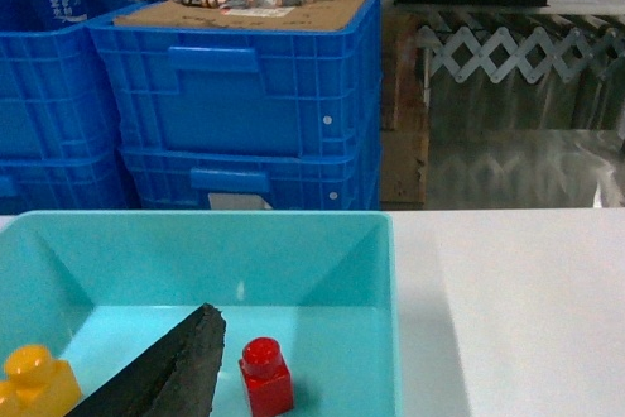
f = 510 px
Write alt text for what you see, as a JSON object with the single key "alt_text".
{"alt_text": "A pale teal bin with red and yellow pieces in view, in front of stacked blue plastic crates"}

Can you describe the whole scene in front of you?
A light teal bin sits on a pale surface, with a red piece and a yellow piece visible at its lower part and a black textured object reaching in from the bottom edge. Behind it are stacked blue plastic crates with some cardboard on top. To the right of the crates is a darker area with a metal lattice near the top.

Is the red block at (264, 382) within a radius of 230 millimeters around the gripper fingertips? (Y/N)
N

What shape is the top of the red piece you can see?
It is a rounded knob, like a short cylinder.

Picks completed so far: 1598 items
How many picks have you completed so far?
I have completed 1598 picks so far.

